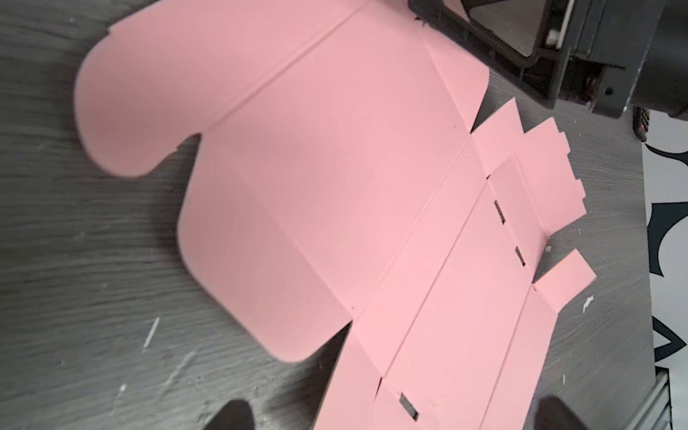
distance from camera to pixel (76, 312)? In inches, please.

5.3in

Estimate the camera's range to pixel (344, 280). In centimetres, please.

19.8cm

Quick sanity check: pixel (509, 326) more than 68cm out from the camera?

no

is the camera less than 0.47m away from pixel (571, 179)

yes

